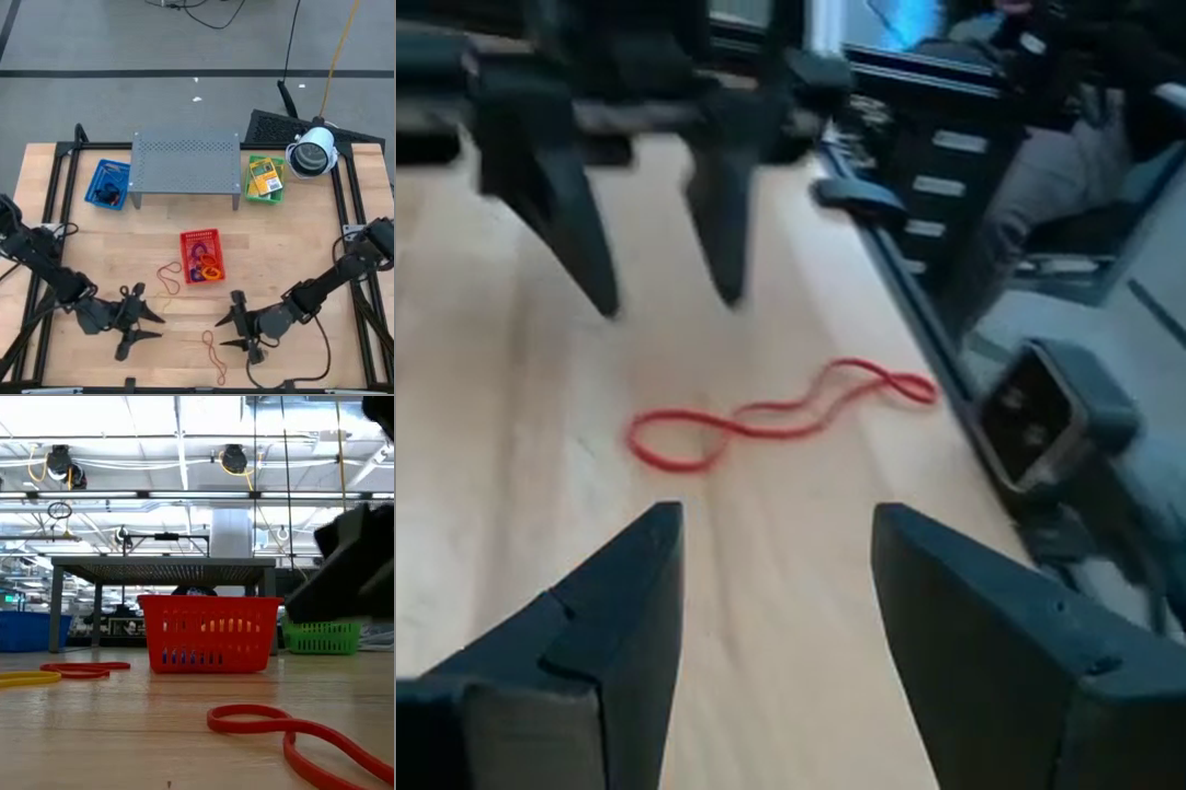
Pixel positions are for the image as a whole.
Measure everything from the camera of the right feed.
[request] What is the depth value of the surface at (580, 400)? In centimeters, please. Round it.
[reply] 26 cm.
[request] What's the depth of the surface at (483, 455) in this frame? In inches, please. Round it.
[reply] 9 in.
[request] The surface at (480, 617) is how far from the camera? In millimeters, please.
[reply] 185 mm.
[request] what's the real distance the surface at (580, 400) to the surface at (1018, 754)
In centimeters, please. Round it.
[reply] 21 cm.
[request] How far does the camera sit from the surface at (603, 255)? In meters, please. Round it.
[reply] 0.23 m.
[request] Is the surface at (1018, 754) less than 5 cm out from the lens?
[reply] No.
